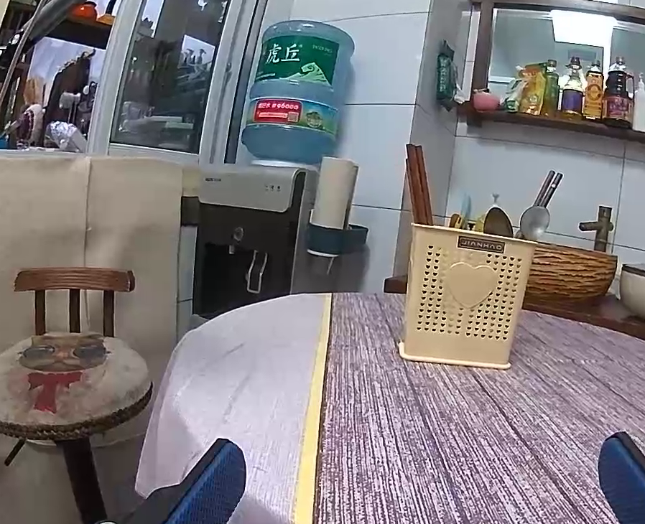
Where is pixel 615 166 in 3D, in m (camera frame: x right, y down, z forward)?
(0.917, -0.338, 1.166)

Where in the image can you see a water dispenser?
(256, 242)

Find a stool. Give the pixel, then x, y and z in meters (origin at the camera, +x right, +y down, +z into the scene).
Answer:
[62,385], at (-0.387, 0.159, 0.541)

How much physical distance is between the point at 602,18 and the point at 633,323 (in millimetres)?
1100

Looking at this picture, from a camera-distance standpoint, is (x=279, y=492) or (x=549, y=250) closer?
(x=279, y=492)

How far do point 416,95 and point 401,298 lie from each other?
0.61 meters

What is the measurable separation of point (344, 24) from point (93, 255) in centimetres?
95.6

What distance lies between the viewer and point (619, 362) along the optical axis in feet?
1.68

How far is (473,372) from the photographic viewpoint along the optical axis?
45.2 centimetres

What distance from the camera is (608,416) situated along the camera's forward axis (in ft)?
1.10

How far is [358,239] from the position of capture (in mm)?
1113

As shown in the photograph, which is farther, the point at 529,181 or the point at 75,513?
the point at 529,181

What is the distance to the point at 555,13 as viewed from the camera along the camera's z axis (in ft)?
4.03

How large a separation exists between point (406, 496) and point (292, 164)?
0.98 m

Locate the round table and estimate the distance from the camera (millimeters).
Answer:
[493, 479], 245 millimeters

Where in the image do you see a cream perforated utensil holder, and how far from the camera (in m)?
[466, 296], 0.462 m

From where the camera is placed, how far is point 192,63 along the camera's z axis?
117.1 cm

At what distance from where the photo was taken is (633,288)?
83.8cm

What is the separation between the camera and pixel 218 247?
1.16m

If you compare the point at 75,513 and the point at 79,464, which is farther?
the point at 75,513

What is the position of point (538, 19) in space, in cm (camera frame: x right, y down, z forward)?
(70.3, -90.3, 126.6)
